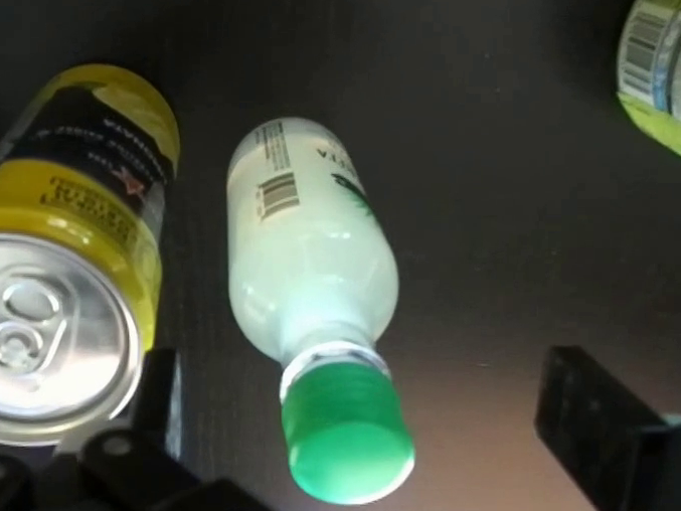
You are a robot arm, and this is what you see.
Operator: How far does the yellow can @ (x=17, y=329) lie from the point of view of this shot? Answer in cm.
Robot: Around 15.5cm
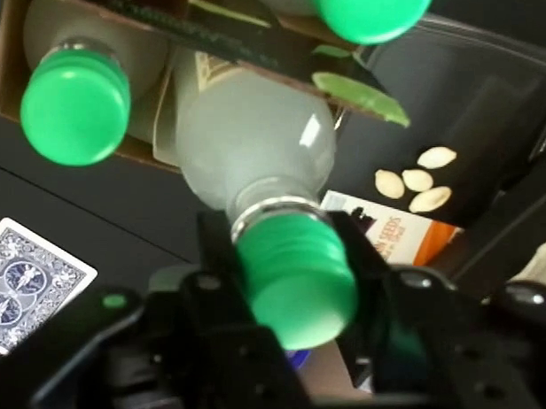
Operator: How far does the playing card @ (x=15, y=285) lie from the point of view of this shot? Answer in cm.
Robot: Around 35.9cm
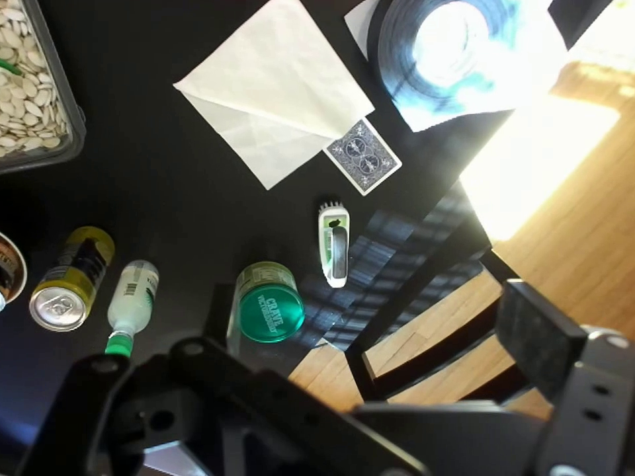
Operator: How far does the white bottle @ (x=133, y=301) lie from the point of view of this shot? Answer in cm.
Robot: Around 53.7cm
